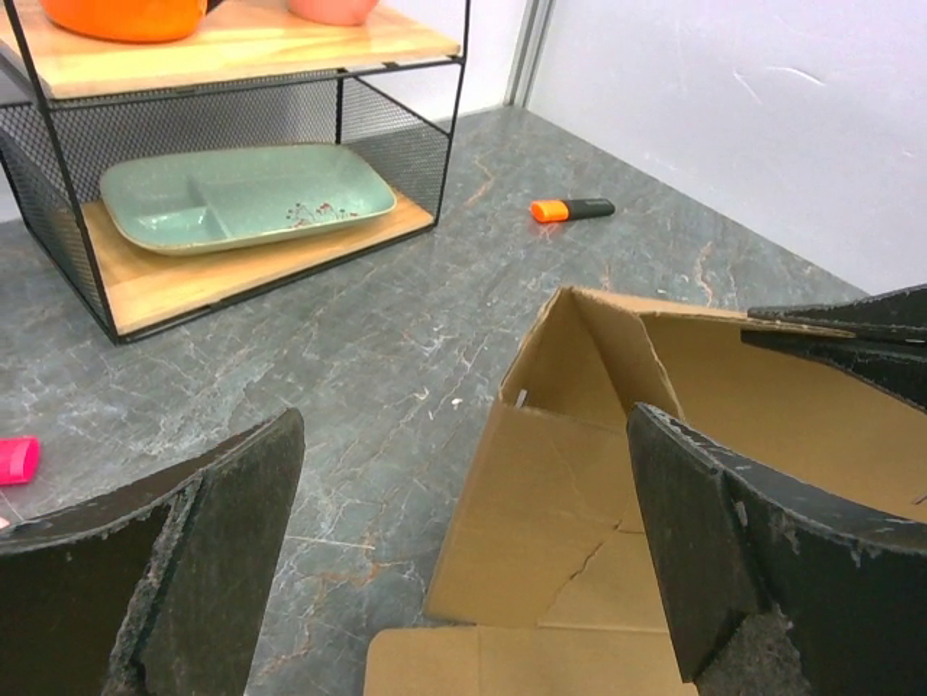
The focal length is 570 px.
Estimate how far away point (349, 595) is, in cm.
29.0
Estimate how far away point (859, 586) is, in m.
0.062
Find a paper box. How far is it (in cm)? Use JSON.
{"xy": [545, 566], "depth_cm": 24.8}
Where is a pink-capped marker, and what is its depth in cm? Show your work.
Position in the image: (21, 450)
Edge pixels: (20, 438), (20, 483)
Apparent span = 483 − 438 = 45 px
Actual span ≈ 2.3 cm
Depth = focal length × actual span ÷ apparent span = 570 × 2.3 ÷ 45 = 29.1 cm
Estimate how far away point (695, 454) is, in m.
0.108
